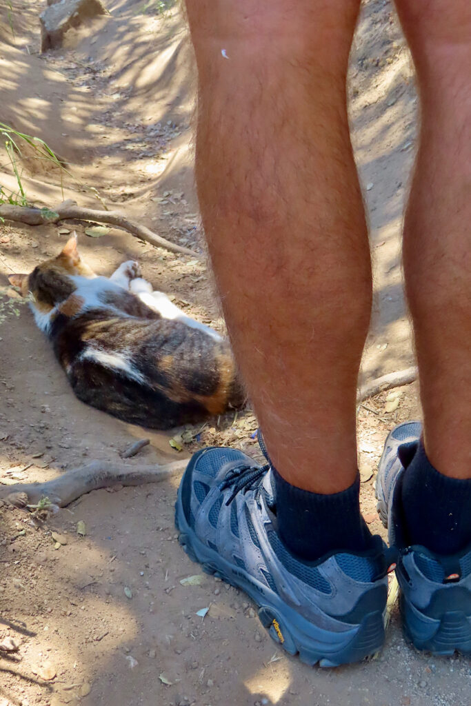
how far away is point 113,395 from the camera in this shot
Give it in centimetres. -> Around 139 centimetres.
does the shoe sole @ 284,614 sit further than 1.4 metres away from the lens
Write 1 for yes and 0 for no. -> 0
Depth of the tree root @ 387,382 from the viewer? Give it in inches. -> Around 48 inches.
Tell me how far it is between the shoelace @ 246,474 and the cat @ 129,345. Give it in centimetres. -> Around 55 centimetres.
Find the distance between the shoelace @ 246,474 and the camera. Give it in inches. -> Around 38 inches.
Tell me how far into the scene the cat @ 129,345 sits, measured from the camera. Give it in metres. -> Around 1.48 metres.
